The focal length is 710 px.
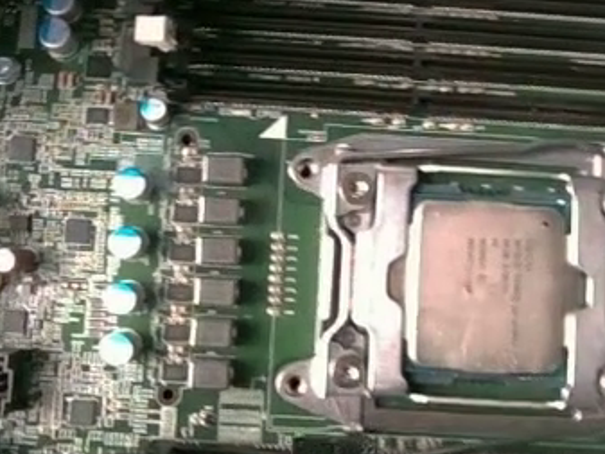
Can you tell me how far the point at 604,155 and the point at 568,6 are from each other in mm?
41

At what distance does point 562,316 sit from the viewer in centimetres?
18.1

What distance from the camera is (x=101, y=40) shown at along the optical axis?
187 mm

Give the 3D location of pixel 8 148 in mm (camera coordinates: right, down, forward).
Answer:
(-77, -21, 184)

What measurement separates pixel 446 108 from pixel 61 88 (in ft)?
0.335

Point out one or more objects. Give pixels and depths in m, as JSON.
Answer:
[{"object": "cpu", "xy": [489, 288], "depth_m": 0.179}]

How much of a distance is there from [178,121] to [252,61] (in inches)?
0.98

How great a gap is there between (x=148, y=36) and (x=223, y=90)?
0.084ft

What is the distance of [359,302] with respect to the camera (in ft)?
0.590

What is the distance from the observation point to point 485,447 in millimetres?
183

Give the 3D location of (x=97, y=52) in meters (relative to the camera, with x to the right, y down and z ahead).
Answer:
(-0.055, -0.047, 0.187)

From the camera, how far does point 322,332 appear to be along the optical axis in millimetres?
181

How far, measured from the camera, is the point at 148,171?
18.6 cm

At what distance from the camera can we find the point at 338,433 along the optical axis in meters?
0.180

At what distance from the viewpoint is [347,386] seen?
17.8cm
